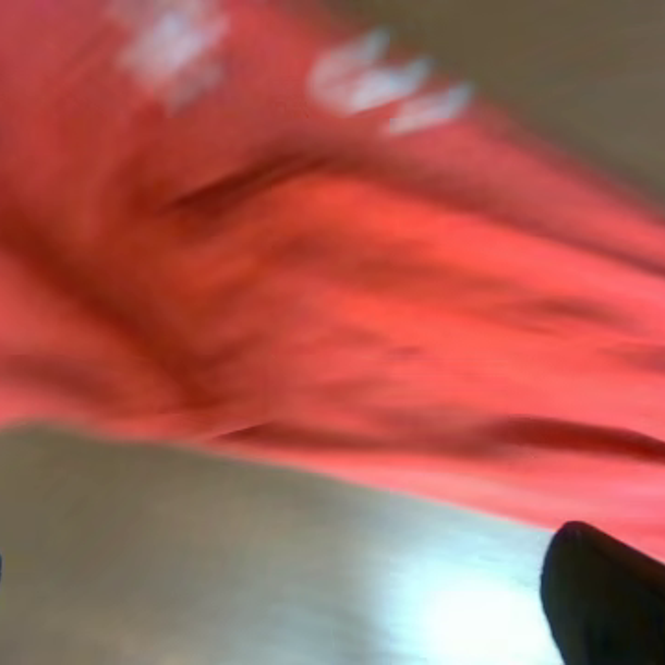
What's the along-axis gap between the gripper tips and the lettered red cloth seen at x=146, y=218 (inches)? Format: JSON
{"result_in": 8.1}
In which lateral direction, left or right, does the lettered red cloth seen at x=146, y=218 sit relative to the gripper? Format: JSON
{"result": "left"}
